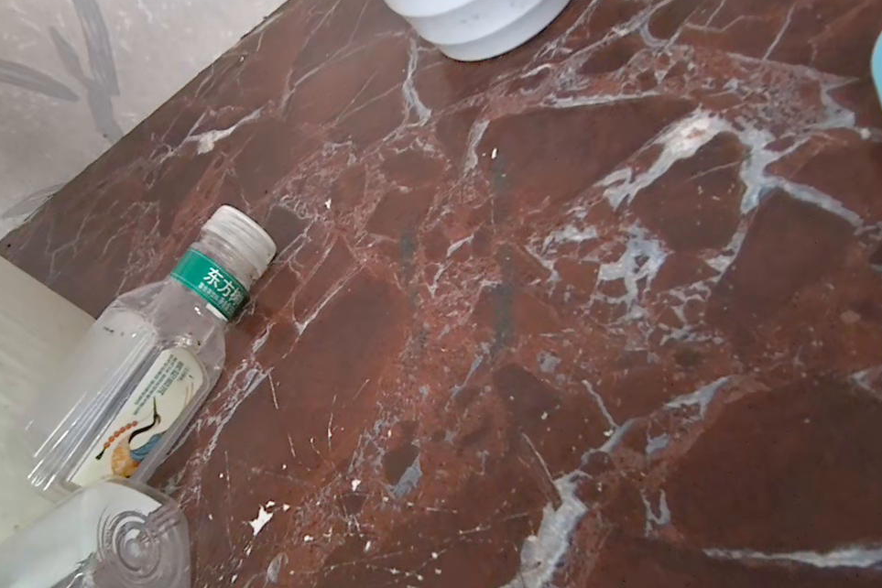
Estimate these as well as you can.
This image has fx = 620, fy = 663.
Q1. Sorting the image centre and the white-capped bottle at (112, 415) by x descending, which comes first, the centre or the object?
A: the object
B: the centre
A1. B

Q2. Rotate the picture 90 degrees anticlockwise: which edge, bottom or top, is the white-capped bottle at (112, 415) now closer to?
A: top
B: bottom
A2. B

